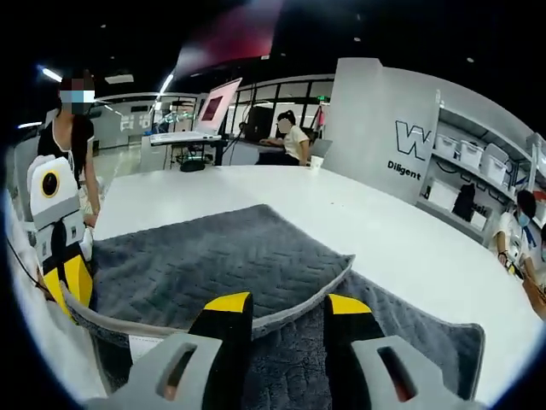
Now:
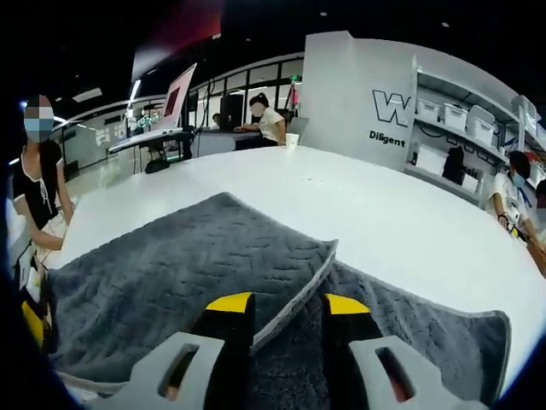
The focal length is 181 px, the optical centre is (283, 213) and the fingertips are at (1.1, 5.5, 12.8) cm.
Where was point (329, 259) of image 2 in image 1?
[348, 267]
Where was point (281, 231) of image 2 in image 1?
[312, 242]
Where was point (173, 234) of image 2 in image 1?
[224, 231]
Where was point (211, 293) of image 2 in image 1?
[263, 278]
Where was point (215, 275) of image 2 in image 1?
[265, 266]
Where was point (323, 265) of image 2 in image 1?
[342, 269]
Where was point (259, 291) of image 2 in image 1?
[297, 280]
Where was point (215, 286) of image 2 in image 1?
[265, 274]
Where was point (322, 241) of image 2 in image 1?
[342, 254]
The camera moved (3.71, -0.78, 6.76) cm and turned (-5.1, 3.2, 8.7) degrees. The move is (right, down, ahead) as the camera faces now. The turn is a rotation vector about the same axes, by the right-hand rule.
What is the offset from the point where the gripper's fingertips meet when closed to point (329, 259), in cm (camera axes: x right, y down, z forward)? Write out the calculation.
In image 1: (348, 267)
Lens distortion: too large to triangulate
Estimated depth: about 18.1 cm
Right of the camera: about 4.8 cm
Down from the camera: about 4.8 cm
Offset = (right, down, depth) - fingertips = (4.8, 4.8, 18.1) - (1.1, 5.5, 12.8) = (3.7, -0.7, 5.3) cm
Between the fingers? no
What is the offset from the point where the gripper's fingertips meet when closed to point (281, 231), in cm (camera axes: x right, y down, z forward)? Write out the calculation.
In image 1: (312, 242)
Lens distortion: small
Without the rotation = (312, 242) rotated by (5.1, -3.2, -8.7) degrees = (304, 222)
Parallax in x = 304 - 281 = 23 px
Pixels from centre = 304 - 283 = 21 px
Depth = (focal length * move right - pixels from centre * move ahead) / parallax = (181 * 3.71 - 21 * 6.76) / 23 = (671.51 - 141.96) / 23 = 529.55 / 23 = 23.0 cm
Right of the camera = (x - centre x) * depth / focal length = (281 - 283) * 23.0 / 181 = -0.3 cm
Down from the camera = (y - centre y) * depth / focal length = (231 - 213) * 23.0 / 181 = 2.3 cm
Offset = (right, down, depth) - fingertips = (-0.3, 2.3, 23.0) - (1.1, 5.5, 12.8) = (-1.4, -3.2, 10.2) cm
Between the fingers? no
